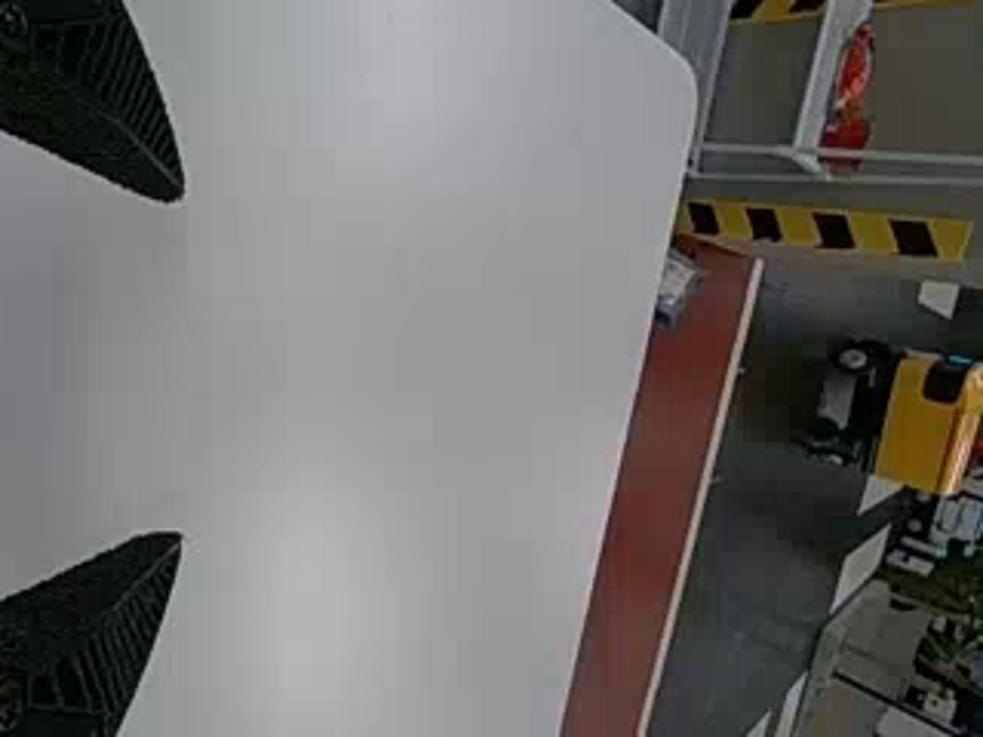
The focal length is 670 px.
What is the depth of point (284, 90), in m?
0.28
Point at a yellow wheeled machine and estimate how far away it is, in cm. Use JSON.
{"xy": [904, 397], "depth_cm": 370.1}
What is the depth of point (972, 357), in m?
8.33
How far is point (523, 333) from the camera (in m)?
0.43
